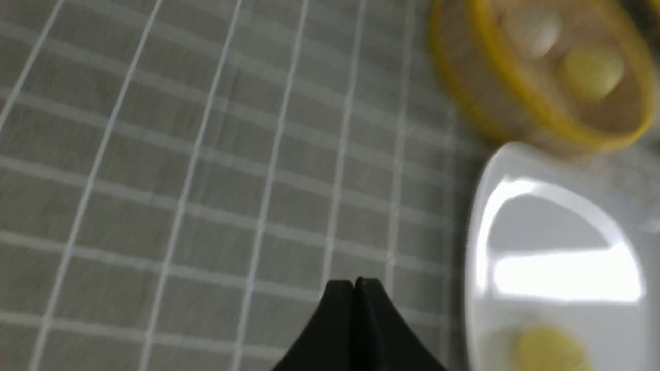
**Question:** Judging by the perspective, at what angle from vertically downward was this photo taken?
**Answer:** around 32 degrees

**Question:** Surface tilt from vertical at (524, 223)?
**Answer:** around 89 degrees

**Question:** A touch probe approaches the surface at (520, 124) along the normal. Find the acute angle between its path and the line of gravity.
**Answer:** around 87 degrees

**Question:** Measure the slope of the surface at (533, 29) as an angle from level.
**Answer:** around 4 degrees

